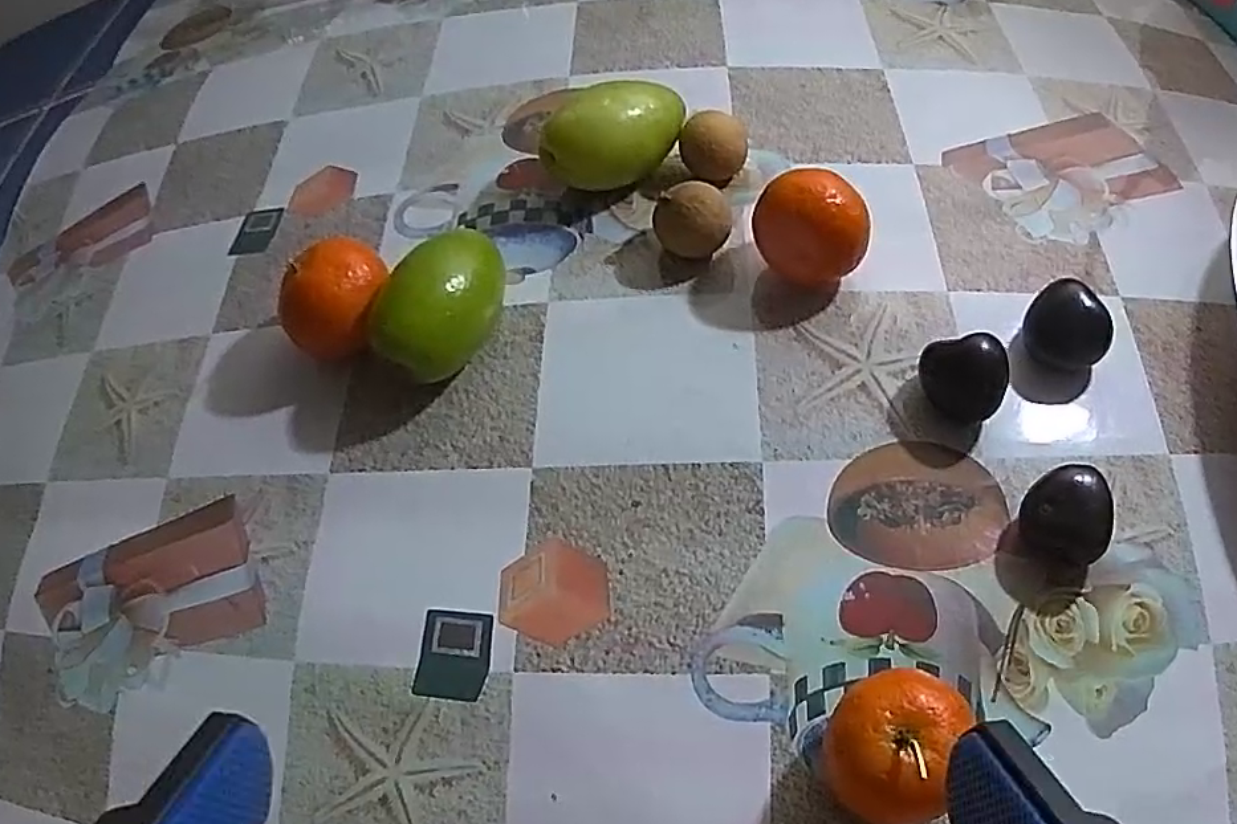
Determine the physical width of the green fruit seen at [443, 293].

0.036 meters

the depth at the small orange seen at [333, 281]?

0.245 meters

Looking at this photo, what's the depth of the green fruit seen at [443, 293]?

0.238 meters

